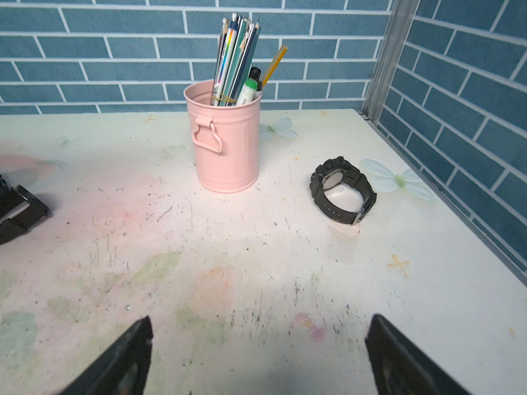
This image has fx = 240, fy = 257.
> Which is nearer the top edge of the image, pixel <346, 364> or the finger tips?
the finger tips
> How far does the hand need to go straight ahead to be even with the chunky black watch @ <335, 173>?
~0.236 m
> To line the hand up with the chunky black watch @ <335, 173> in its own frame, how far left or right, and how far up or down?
right: 0.109 m, then down: 0.036 m
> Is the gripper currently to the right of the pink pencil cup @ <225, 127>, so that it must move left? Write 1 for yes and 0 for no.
1
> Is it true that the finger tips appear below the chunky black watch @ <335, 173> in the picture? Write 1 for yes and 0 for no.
1
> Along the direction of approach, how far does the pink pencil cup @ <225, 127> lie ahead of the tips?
~0.219 m
